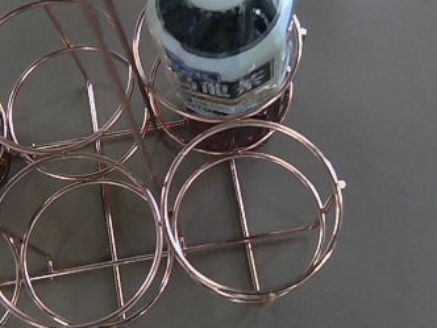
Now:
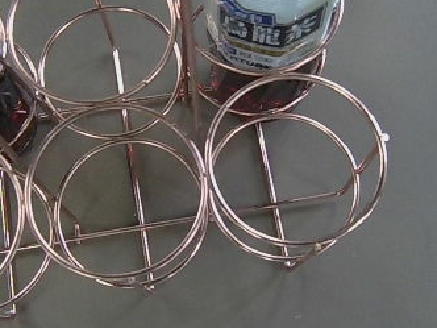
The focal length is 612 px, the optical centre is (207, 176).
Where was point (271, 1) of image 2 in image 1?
[214, 61]
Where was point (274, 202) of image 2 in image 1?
[246, 236]
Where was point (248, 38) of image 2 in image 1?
[199, 90]
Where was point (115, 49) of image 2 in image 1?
[89, 82]
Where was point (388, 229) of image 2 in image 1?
[361, 263]
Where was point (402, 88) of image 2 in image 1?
[375, 119]
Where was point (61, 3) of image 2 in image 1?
[35, 36]
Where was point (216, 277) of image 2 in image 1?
[187, 312]
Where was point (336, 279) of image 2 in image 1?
[307, 314]
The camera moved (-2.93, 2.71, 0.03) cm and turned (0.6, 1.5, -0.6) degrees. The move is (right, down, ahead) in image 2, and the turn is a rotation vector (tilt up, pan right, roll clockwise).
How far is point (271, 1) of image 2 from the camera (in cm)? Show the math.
Match in image 1: (214, 61)
Lens distortion: small
With the camera's turn undone = (214, 61) rotated by (-0.6, -1.5, 0.6) degrees = (199, 68)
Disparity in x = 199 − 271 = -72 px
Pixels from centre = 199 − 207 = -8 px
Depth = (focal length × move right − pixels from centre × move ahead) / disparity = (612 × (-2.93) − (-8) × 0.03) / (-72) = (-1793.16 − (-0.24)) / (-72) = -1792.92 / (-72) = 24.9 cm
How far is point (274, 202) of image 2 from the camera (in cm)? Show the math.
Match in image 1: (246, 236)
Lens distortion: small
With the camera's turn undone = (246, 236) rotated by (-0.6, -1.5, 0.6) degrees = (229, 243)
Disparity in x = 229 − 274 = -45 px
Pixels from centre = 229 − 207 = 22 px
Depth = (focal length × move right − pixels from centre × move ahead) / disparity = (612 × (-2.93) − 22 × 0.03) / (-45) = (-1793.16 − 0.66) / (-45) = -1793.82 / (-45) = 39.9 cm
